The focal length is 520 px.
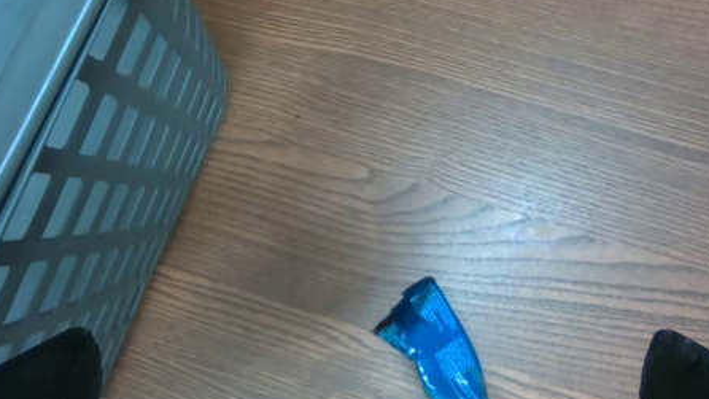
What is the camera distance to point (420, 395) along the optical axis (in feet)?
1.34

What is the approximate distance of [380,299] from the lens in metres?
0.41

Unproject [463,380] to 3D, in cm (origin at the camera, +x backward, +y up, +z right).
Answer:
(-37.5, -13.0, 7.8)

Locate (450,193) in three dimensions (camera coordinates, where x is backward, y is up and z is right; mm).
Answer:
(-418, 5, 78)

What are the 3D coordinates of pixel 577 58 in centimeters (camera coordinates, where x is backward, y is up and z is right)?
(-42.1, 11.8, 18.6)

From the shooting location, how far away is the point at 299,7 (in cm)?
43.2

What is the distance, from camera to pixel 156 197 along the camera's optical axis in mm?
335

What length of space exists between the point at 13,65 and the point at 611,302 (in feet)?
1.36

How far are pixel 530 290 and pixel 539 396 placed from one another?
82 millimetres

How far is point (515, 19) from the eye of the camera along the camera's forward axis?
16.72 inches

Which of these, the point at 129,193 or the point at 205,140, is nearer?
the point at 129,193

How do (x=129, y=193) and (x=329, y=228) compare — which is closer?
(x=129, y=193)

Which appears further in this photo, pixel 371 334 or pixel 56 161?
pixel 371 334

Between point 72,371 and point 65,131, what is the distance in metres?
0.14

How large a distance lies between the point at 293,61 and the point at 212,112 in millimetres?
88

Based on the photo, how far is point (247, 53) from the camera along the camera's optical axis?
43.1cm

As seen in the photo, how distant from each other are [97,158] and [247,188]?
190 mm

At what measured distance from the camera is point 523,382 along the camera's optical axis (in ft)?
1.33

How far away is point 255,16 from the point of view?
0.43 meters

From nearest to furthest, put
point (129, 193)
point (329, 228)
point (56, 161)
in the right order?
point (56, 161), point (129, 193), point (329, 228)

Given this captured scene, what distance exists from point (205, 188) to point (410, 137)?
17.3 cm

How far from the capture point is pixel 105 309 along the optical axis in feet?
1.06

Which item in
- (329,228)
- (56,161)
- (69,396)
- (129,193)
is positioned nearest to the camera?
(69,396)
